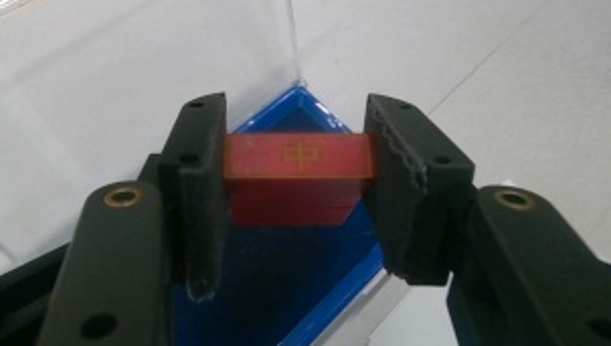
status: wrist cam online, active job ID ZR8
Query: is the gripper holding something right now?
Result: Yes, it is.
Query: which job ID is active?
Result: The active job ID is ZR8.
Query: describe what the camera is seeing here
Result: A black two-finger gripper is holding a red block with a yellowish marking on it, above a blue tray or box on a pale surface.
Query: Compute the depth of the surface at (359, 79) in camera coordinates.
Result: 0.231 m
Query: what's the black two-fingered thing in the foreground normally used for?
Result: It's a gripper, used for grasping and moving objects.
